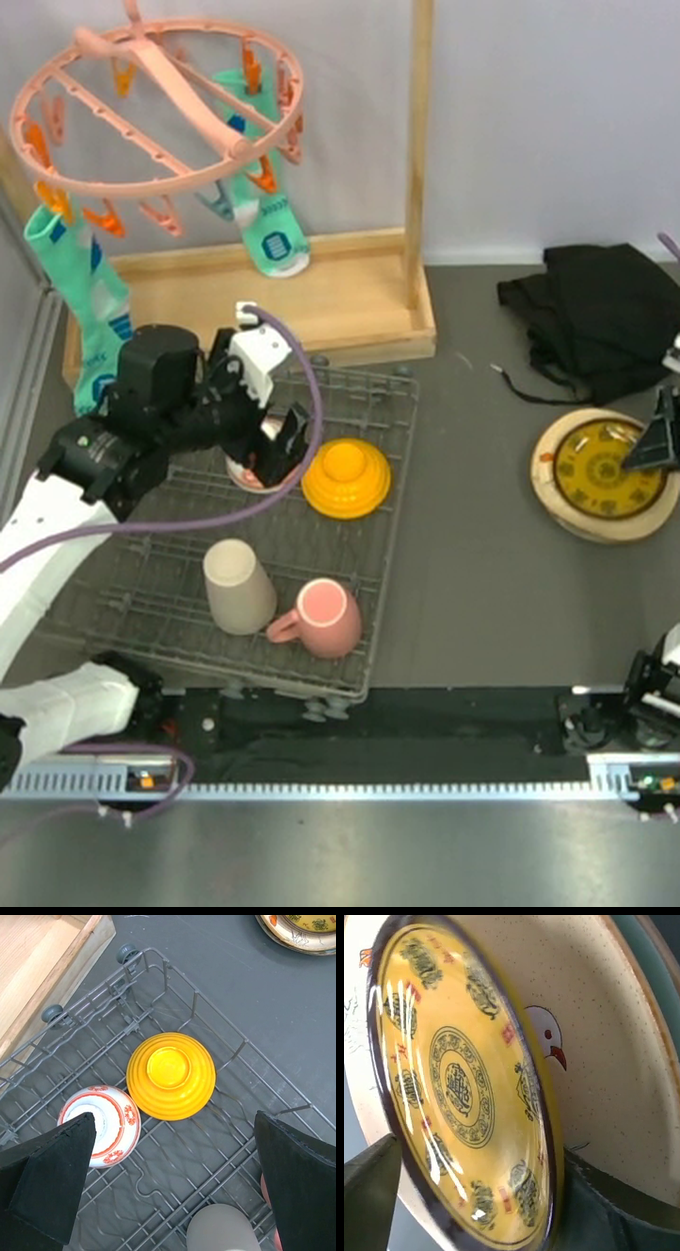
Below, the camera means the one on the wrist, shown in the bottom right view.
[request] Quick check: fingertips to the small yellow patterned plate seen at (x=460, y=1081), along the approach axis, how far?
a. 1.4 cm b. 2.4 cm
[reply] b
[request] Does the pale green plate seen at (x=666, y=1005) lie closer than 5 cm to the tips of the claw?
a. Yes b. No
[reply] b
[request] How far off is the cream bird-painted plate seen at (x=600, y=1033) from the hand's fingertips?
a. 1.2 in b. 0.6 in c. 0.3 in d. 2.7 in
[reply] d
